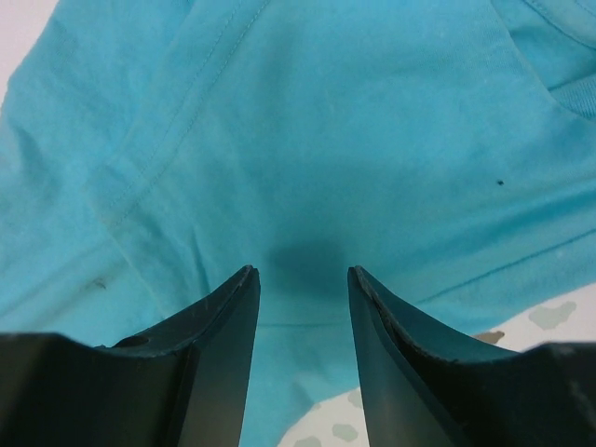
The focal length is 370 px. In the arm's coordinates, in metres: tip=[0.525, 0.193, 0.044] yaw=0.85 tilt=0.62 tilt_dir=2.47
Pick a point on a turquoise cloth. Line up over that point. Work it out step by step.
Turquoise cloth: pixel (187, 142)
Spot straight below the gripper: (304, 255)
Gap right in the picture ≈ -0.050 m
Gap up in the picture ≈ 0.052 m
Picture right, in the arm's axes = (cos(yaw), sin(yaw)) = (cos(0.85), sin(0.85)) = (0.660, 0.751)
Picture up, in the arm's axes = (-sin(yaw), cos(yaw)) = (-0.751, 0.660)
Move = gap right · picture right + gap up · picture up = -0.050 · (0.660, 0.751) + 0.052 · (-0.751, 0.660) = (-0.072, -0.003) m
Goal = tip + move = (0.525, 0.193) + (-0.072, -0.003) = (0.453, 0.190) m
Distance to move = √((-0.072)² + (-0.003)²) = 0.072 m
Lined up already (within 0.02 m)? 0.072 ≥ 0.02, so no
